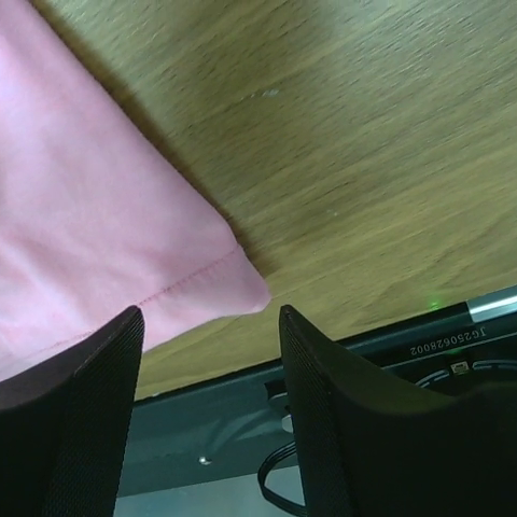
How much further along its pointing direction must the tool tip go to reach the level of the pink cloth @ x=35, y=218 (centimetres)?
3
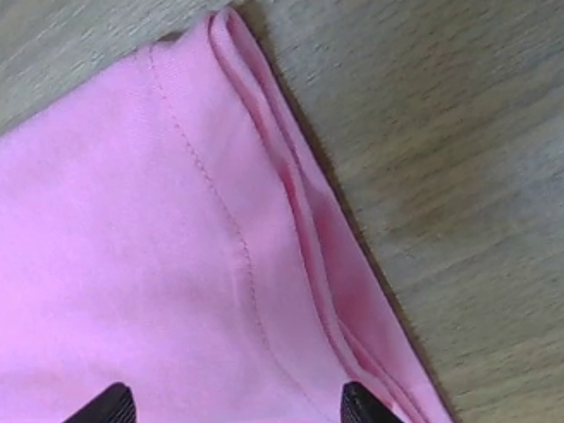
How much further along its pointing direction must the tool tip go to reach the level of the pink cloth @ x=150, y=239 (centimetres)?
6
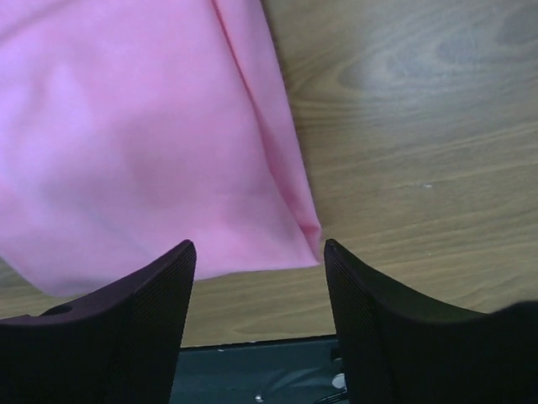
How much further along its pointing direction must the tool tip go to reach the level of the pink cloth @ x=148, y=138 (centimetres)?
5
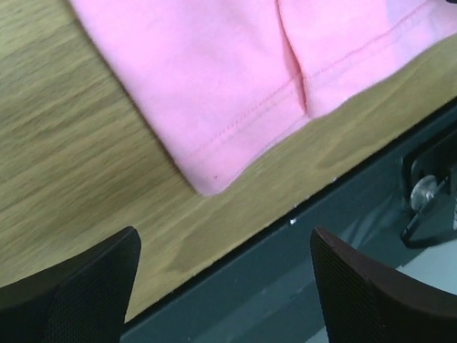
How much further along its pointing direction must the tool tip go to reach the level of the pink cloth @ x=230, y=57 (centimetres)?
6
